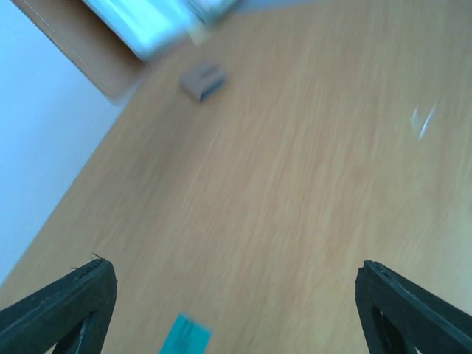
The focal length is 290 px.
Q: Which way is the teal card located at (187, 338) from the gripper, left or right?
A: Left.
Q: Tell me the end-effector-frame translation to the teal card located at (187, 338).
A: 2.2 inches left, 9.7 inches down and 5.7 inches forward.
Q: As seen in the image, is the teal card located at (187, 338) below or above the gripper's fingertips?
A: Below.
